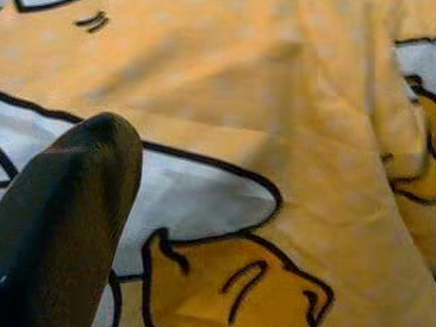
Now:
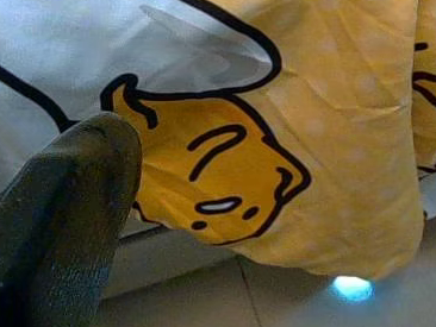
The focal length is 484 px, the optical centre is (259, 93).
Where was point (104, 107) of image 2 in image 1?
[144, 260]
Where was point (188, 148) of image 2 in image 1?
[222, 291]
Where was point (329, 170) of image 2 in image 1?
[347, 282]
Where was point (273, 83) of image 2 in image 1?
[280, 216]
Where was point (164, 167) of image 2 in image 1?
[204, 314]
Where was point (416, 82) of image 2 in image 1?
[396, 187]
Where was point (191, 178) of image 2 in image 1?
[229, 322]
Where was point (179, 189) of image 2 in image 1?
out of view
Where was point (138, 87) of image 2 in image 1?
[170, 237]
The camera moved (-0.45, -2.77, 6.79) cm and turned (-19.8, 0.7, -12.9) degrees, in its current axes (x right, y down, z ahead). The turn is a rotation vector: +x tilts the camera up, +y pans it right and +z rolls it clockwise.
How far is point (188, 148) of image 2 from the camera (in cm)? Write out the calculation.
Same point in image 1: (222, 291)
Lens distortion: small
Without the rotation = (222, 291) rotated by (19.8, -0.7, 12.9) degrees = (197, 102)
Shift in y = 102 − 148 = -46 px
Pixels from centre = 102 − 93 = 9 px
Depth = (focal length × move down − pixels from centre × move ahead) / shift = (484 × (-2.77) − 9 × 6.79) / (-46) = (-1340.68 − 61.11) / (-46) = -1401.79 / (-46) = 30.5 cm
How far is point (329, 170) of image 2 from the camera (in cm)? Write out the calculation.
Same point in image 1: (347, 282)
Lens distortion: small
Without the rotation = (347, 282) rotated by (19.8, -0.7, 12.9) degrees = (312, 120)
Shift in y = 120 − 170 = -50 px
Pixels from centre = 120 − 93 = 27 px
Depth = (focal length × move down − pixels from centre × move ahead) / shift = (484 × (-2.77) − 27 × 6.79) / (-50) = (-1340.68 − 183.33) / (-50) = -1524.01 / (-50) = 30.5 cm
